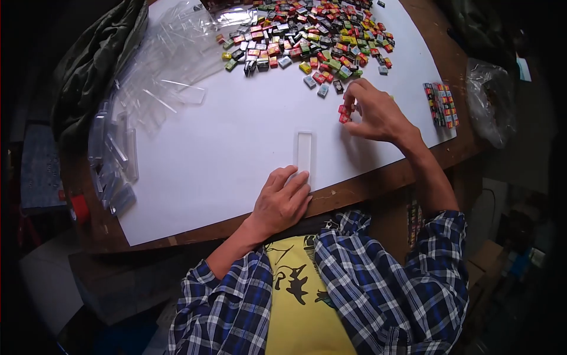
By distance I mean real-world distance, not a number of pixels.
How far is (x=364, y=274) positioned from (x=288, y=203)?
0.173m

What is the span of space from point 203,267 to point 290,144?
309 millimetres

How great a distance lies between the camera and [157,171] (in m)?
0.365

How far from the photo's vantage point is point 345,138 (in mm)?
362

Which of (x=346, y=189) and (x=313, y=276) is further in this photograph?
(x=346, y=189)

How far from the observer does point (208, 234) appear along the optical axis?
0.389 meters

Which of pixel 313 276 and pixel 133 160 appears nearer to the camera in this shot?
pixel 313 276

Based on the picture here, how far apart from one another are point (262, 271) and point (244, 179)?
0.197 m

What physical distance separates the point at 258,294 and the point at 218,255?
168mm

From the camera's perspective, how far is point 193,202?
0.377 m

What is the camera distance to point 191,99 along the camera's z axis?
34.3 cm

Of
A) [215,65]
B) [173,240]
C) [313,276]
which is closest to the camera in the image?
[313,276]

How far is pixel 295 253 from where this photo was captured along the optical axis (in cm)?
28.6

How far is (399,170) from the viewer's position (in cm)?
38.4

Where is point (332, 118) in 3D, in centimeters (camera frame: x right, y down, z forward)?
(9.9, -12.9, 35.6)

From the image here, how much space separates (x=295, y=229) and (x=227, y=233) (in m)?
0.158

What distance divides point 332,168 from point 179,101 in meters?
0.376

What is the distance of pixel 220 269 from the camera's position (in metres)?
0.313

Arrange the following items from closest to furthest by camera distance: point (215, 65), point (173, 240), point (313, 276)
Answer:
point (313, 276) < point (215, 65) < point (173, 240)

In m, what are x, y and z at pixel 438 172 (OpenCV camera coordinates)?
(0.275, -0.013, 0.240)

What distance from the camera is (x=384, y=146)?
37.0cm

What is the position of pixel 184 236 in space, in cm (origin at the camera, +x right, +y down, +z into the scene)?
(-24.7, 13.9, 38.8)
